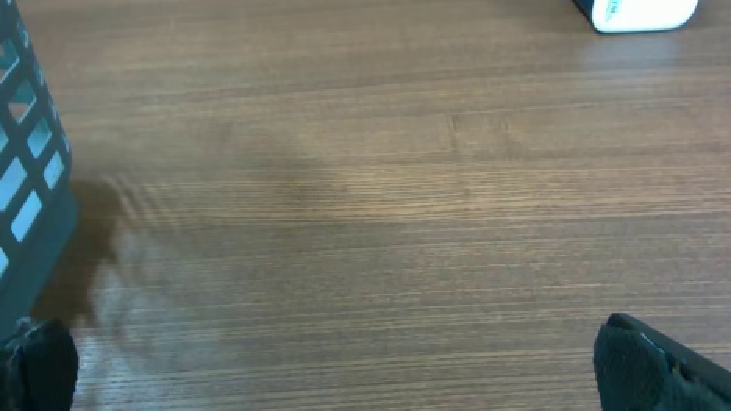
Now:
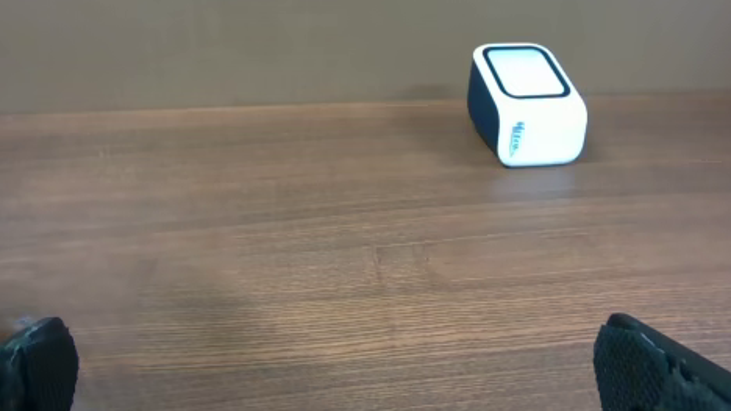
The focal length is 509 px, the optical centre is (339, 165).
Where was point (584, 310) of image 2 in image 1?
[676, 182]
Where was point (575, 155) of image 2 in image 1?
[684, 19]
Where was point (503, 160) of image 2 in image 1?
[597, 25]
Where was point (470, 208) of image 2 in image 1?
[556, 76]
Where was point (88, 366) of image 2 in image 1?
[173, 216]
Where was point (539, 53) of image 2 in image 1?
out of view
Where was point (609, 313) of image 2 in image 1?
[705, 186]
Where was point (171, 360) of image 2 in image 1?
[249, 213]
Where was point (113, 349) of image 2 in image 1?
[196, 202]
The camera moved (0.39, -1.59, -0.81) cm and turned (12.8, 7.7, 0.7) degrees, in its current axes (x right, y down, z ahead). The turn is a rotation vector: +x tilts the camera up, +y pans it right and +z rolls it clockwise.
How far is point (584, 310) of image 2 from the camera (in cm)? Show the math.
Match in image 1: (676, 182)
Lens distortion: small
Corrected for the turn = (676, 182) rotated by (-12.8, -7.7, -0.7) degrees = (594, 289)
Shift in y = 289 - 310 = -21 px
Pixels from centre = 289 - 165 = 124 px
Depth = (focal length * move down - pixels from centre * move ahead) / shift = (509 * (-1.59) - 124 * (-0.81)) / (-21) = (-809.31 - (-100.44)) / (-21) = -708.87 / (-21) = 33.8 cm
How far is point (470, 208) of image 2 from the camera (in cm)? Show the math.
Match in image 1: (556, 76)
Lens distortion: small
Corrected for the turn = (556, 76) rotated by (-12.8, -7.7, -0.7) degrees = (476, 190)
Shift in y = 190 - 208 = -18 px
Pixels from centre = 190 - 165 = 25 px
Depth = (focal length * move down - pixels from centre * move ahead) / shift = (509 * (-1.59) - 25 * (-0.81)) / (-18) = (-809.31 - (-20.25)) / (-18) = -789.06 / (-18) = 43.8 cm
